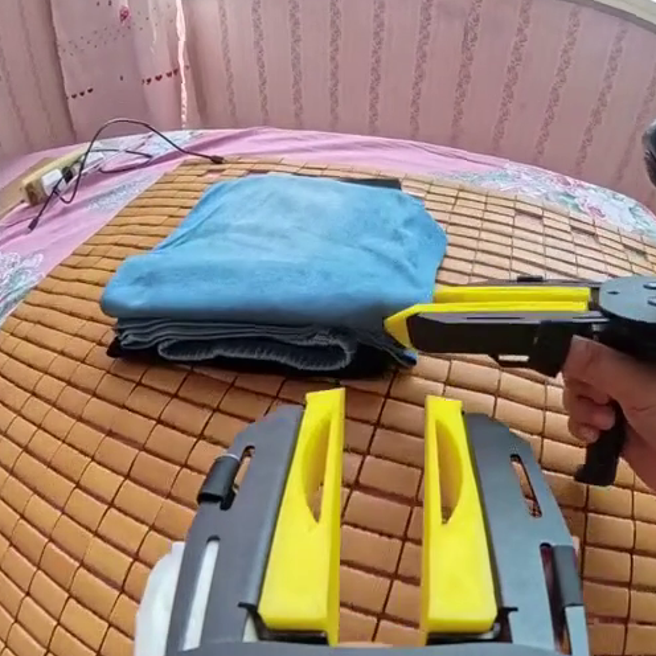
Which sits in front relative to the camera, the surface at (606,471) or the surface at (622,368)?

the surface at (622,368)

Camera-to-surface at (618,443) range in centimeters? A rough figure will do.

16 centimetres

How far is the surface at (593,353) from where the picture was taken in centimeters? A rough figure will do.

14 centimetres

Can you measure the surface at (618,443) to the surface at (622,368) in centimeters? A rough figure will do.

6 centimetres

